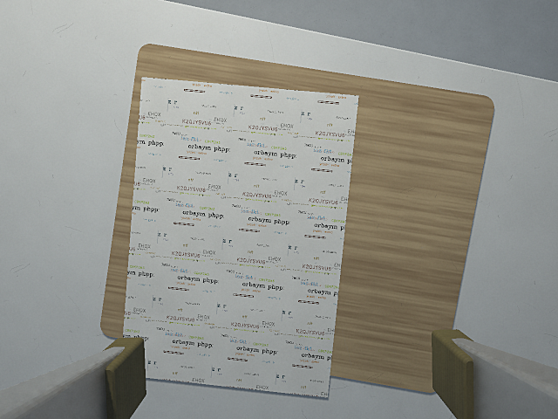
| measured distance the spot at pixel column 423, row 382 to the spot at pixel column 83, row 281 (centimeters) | 35 |
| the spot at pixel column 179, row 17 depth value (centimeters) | 37 |
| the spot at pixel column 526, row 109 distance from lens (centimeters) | 36 |
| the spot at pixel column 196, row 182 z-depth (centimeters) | 37 |
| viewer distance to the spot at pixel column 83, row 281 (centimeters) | 38 |
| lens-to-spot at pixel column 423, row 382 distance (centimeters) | 37 |
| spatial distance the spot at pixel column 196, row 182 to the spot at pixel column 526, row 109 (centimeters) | 32 |
